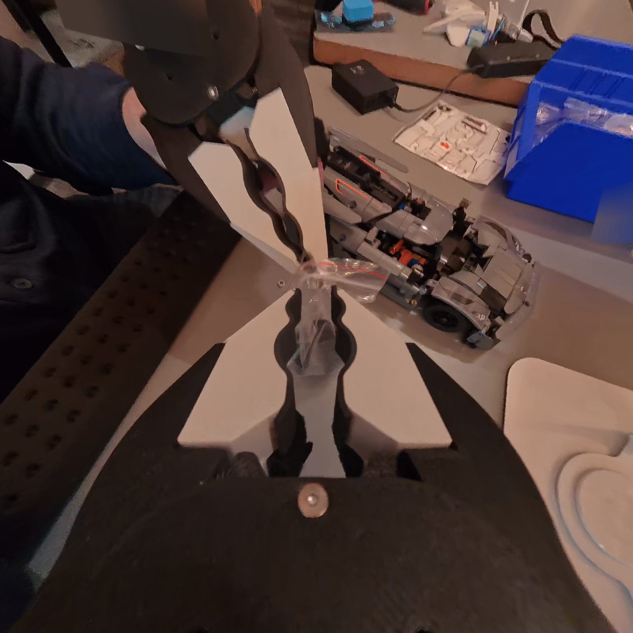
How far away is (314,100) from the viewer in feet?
1.505

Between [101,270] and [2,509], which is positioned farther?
[101,270]

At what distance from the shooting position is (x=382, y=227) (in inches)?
10.39

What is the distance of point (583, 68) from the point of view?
36.5 cm

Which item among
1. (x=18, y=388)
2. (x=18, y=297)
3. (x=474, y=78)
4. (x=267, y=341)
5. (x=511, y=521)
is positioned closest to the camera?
(x=511, y=521)

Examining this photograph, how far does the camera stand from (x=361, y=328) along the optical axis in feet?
0.335

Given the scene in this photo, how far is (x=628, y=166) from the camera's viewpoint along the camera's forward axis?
0.921ft

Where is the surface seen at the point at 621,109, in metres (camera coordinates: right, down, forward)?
(0.438, -0.296, 0.381)

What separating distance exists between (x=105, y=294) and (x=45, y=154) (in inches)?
7.35

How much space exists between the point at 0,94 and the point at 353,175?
0.352m

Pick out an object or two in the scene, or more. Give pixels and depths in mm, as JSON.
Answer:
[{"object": "pale grey table", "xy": [565, 308], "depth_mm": 297}, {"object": "dark perforated board", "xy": [85, 308], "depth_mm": 264}, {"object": "black box", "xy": [365, 85], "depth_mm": 432}, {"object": "blue bin", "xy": [575, 137], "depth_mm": 277}]

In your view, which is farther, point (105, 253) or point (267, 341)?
point (105, 253)

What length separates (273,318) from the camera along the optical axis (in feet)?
0.347

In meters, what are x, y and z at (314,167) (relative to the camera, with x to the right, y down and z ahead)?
(-0.001, -0.081, 0.145)

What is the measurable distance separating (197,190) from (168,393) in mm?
126

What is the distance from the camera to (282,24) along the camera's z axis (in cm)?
214.6

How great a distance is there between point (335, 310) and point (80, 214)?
48.8cm

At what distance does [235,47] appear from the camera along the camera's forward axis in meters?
0.129
